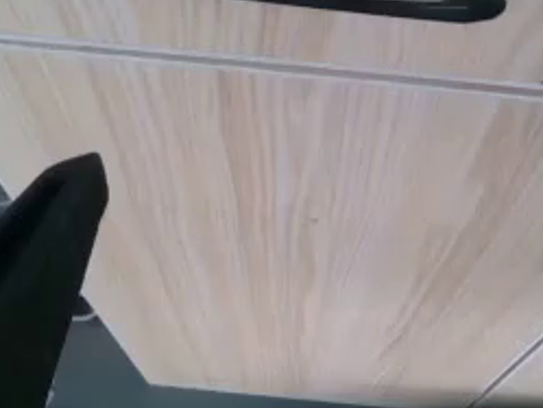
(1) Guess how far the spot at pixel (448, 378) is from the lens.
Solution: roughly 79.7 cm
(2) Depth to the spot at pixel (123, 393), please.
Solution: roughly 100.8 cm
(3) How far is the spot at pixel (51, 27) from where the picture was taken?
Solution: roughly 33.9 cm
